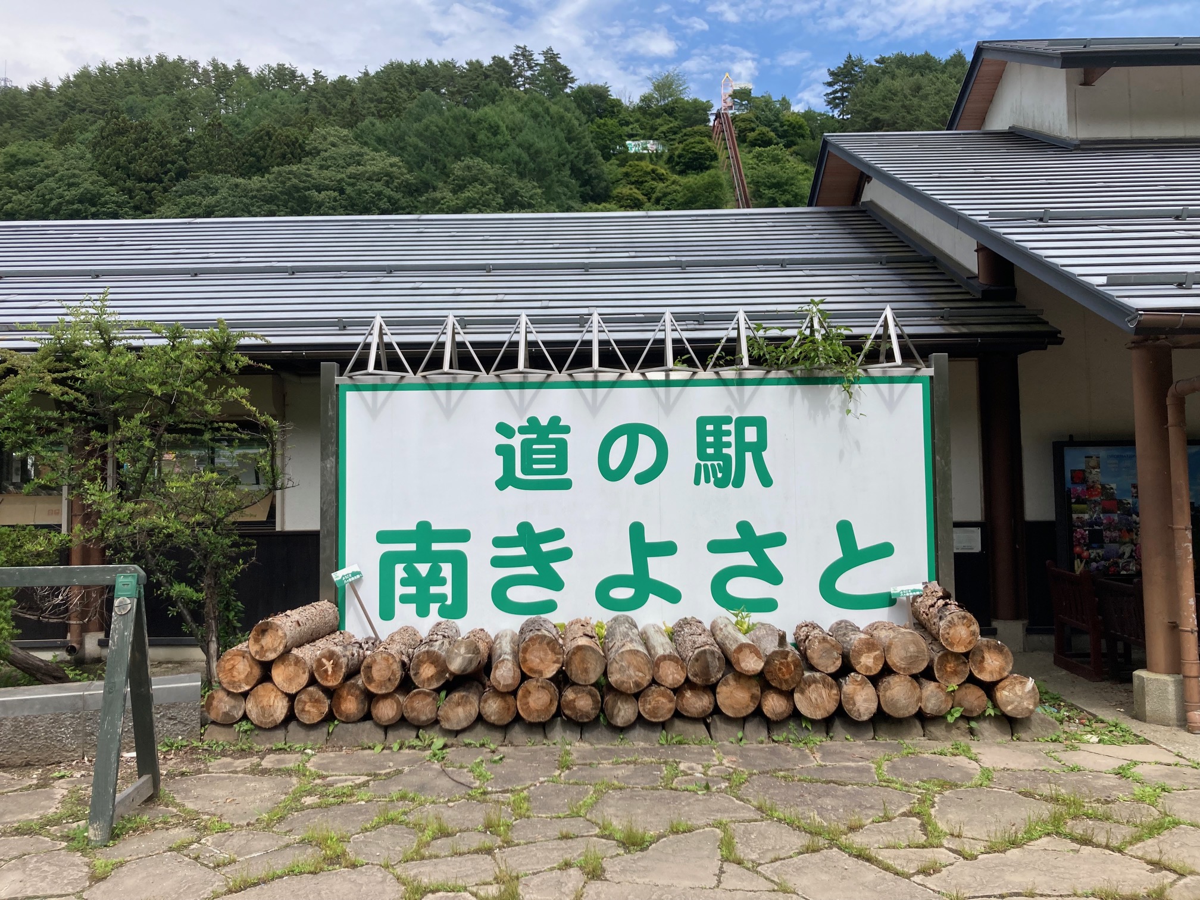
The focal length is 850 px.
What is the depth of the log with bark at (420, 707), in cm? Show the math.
Endpoints: (420, 688), (420, 727)
Real size ≈ 26.4 cm
Apparent size = 727 − 688 = 39 px
Depth = focal length × real size / apparent size = 850 × 26.4 / 39 = 575.4 cm
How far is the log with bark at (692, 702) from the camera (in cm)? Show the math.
Endpoints: (675, 700), (715, 700)
Real size ≈ 27.2 cm
Apparent size = 715 − 675 = 40 px
Depth = focal length × real size / apparent size = 850 × 27.2 / 40 = 578.0 cm
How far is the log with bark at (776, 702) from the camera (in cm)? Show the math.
Endpoints: (759, 704), (794, 704)
Real size ≈ 23.7 cm
Apparent size = 794 − 759 = 35 px
Depth = focal length × real size / apparent size = 850 × 23.7 / 35 = 575.6 cm
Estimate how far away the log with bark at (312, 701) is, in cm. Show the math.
Endpoints: (311, 685), (311, 724)
Real size ≈ 26.8 cm
Apparent size = 724 − 685 = 39 px
Depth = focal length × real size / apparent size = 850 × 26.8 / 39 = 584.1 cm
